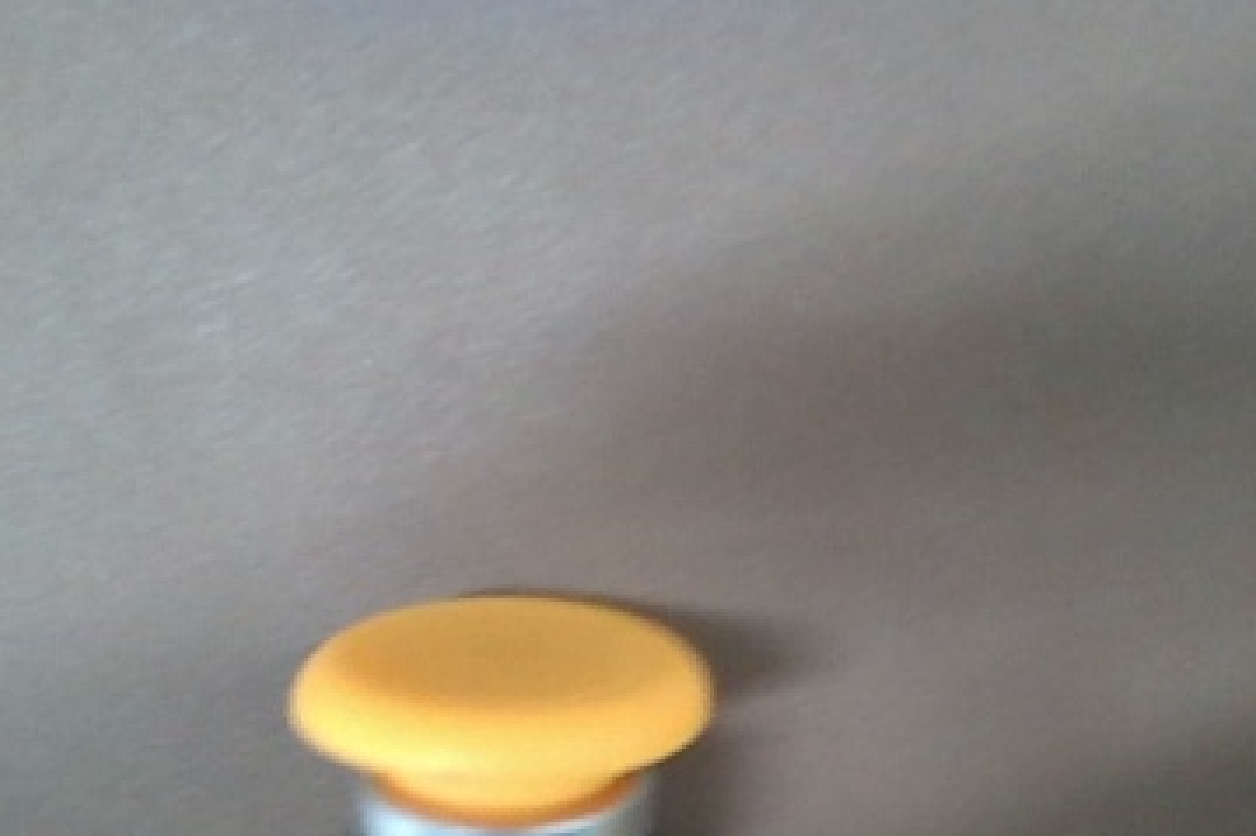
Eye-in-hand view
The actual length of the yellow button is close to four centimetres.
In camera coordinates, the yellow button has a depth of twelve centimetres.
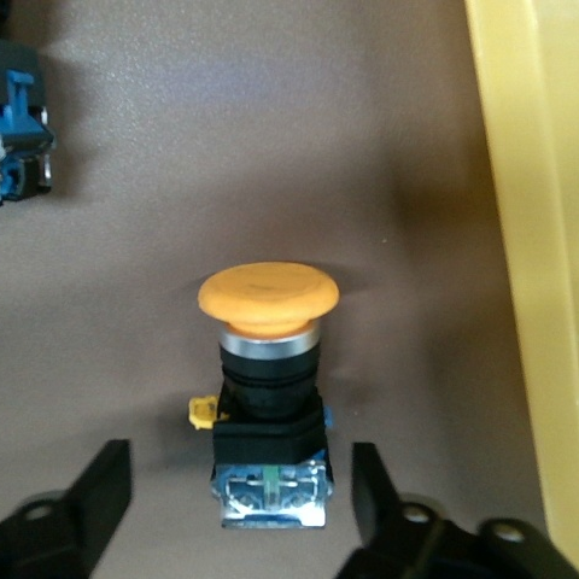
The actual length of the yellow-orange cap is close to four centimetres.
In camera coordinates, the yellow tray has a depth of thirteen centimetres.
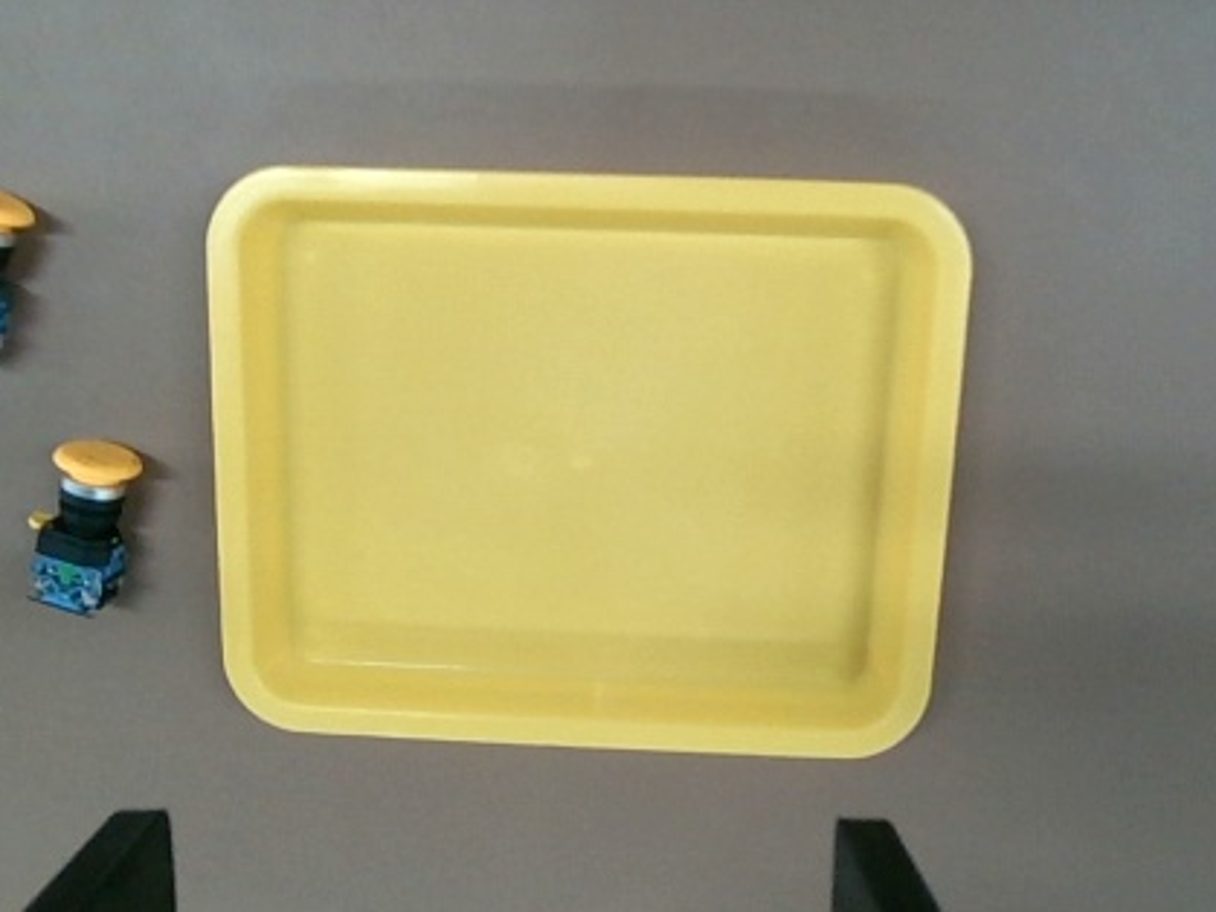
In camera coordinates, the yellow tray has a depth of fifty-three centimetres.
